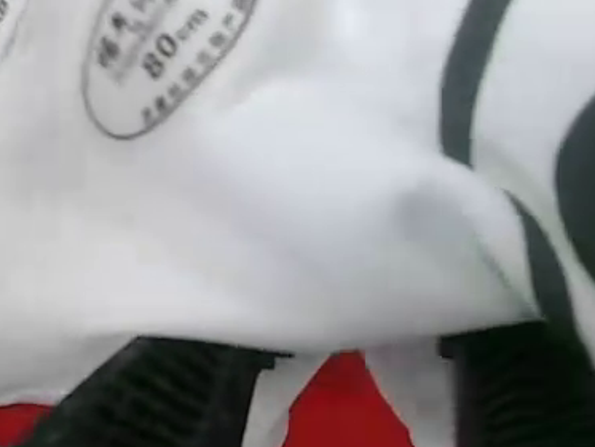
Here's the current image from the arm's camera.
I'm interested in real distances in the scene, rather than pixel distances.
What's the length of the vector from the spot at <287, 444> to the spot at <174, 425>?
0.100 meters.

Camera-to-spot at <169, 315> range?
0.113 meters.

what depth is the spot at <287, 444> at
0.187 meters.

Could you estimate how far the spot at <313, 383> is from the camera?
0.182 meters.

What is the Euclidean distance between the spot at <169, 315> and the spot at <106, 383>?
0.017 meters.

Distance between the spot at <313, 383> and the spot at <345, 419> please
0.013 meters.

what is distance of the spot at <345, 419> to the camera
0.185 meters.

How far into the scene is the spot at <106, 383>, counting from the camera?
0.098 meters.

